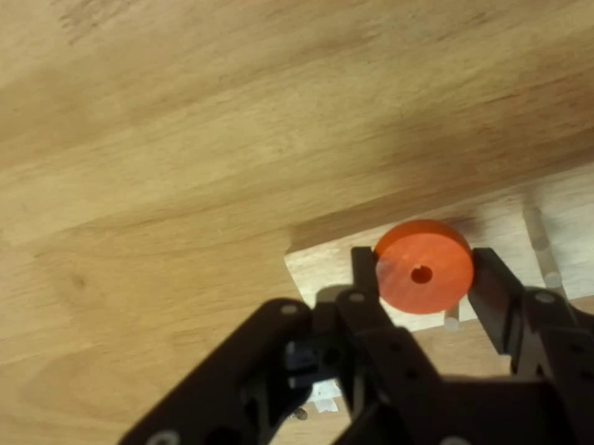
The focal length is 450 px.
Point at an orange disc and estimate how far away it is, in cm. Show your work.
Position in the image: (424, 264)
Edges: (416, 220), (431, 313)
Apparent span = √((431 − 416)² + (313 − 220)²) = 94 px
True span ≈ 3.4 cm
Distance = focal length × true span / apparent span = 450 × 3.4 / 94 = 16.3 cm
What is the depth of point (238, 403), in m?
0.087
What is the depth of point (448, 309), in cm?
16.4
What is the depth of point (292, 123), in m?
0.197
